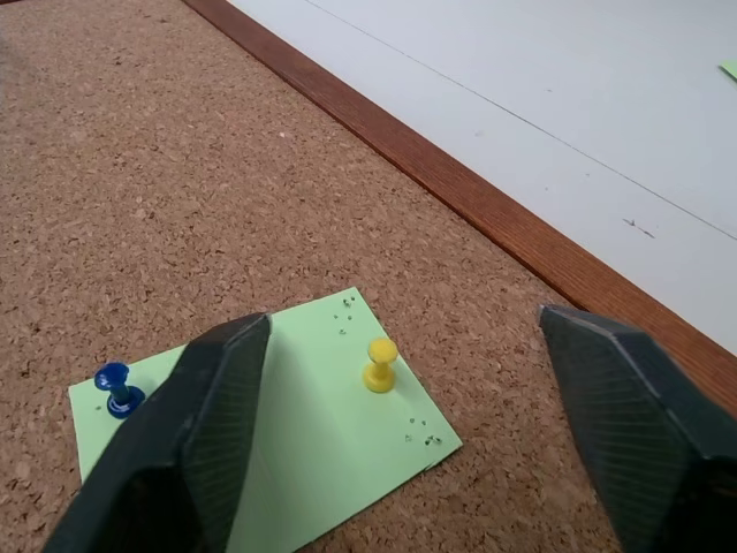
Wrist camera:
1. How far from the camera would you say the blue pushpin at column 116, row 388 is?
3.7 inches
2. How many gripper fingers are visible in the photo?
Two
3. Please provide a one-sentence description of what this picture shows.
A pale green sheet of paper is pinned to a wood-framed cork board, with two dark gripper fingers in the foreground and a white surface beyond the frame.
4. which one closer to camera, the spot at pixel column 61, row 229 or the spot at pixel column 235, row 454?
The spot at pixel column 235, row 454
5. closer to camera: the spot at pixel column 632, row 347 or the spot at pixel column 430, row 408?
The spot at pixel column 632, row 347
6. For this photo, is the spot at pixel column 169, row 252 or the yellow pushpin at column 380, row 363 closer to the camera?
The yellow pushpin at column 380, row 363
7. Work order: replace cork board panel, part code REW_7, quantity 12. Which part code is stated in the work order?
REW_7
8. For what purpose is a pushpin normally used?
Fastening paper to a board
